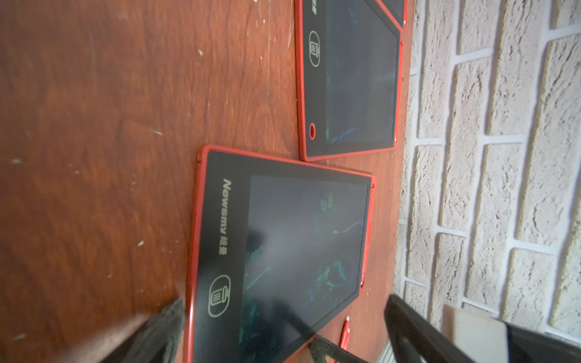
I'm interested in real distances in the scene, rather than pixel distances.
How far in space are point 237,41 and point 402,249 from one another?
43.0 centimetres

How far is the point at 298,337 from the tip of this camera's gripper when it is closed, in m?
0.10

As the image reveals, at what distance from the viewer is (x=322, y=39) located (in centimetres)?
15.5

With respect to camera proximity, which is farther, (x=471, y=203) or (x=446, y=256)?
(x=446, y=256)

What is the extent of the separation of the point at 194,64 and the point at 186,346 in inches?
5.00

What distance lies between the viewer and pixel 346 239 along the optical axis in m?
0.21

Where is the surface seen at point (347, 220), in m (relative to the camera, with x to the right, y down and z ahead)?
(0.064, 0.034, 0.214)

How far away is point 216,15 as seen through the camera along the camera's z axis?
9.9cm

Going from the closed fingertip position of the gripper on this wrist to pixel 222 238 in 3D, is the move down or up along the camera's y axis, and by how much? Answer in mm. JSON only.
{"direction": "up", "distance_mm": 25}

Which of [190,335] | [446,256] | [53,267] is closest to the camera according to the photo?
[53,267]

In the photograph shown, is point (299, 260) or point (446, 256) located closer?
point (299, 260)

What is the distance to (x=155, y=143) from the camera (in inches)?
3.36

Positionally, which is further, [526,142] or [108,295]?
[526,142]

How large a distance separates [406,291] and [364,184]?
0.978 feet

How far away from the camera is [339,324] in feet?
0.75

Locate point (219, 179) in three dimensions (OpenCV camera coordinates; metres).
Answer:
(-0.035, -0.003, 0.105)

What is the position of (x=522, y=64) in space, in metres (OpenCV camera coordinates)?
(0.309, -0.151, 0.267)

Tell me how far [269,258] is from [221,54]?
0.11 meters

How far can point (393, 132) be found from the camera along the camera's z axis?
0.30 meters

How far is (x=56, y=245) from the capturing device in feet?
0.22

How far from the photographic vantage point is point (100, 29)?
0.07m

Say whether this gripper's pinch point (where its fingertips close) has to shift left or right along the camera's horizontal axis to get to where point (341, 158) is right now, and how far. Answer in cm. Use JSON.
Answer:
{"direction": "right", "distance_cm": 5.3}

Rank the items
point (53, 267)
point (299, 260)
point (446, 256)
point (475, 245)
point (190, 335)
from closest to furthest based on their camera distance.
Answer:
point (53, 267) → point (190, 335) → point (299, 260) → point (475, 245) → point (446, 256)

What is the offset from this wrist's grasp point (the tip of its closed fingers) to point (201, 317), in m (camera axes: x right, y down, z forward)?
(-0.044, 0.012, 0.009)

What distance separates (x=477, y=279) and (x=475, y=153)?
196 mm

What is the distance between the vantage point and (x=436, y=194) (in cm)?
35.3

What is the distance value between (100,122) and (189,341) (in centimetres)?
9.9
